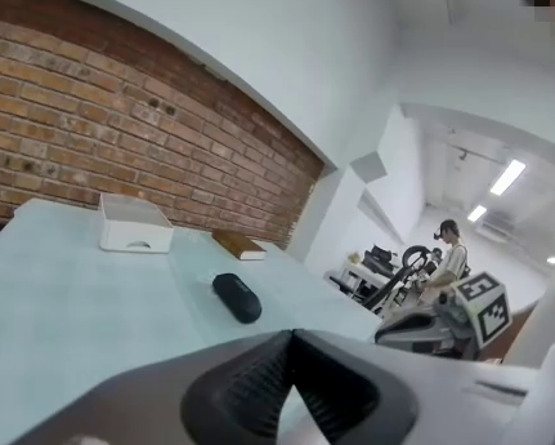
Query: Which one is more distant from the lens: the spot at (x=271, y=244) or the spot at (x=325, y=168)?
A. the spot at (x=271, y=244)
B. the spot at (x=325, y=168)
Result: B. the spot at (x=325, y=168)
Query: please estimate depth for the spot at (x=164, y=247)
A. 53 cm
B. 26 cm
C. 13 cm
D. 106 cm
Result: A. 53 cm
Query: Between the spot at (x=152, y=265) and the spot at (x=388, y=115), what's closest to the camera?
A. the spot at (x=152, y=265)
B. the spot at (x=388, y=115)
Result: A. the spot at (x=152, y=265)
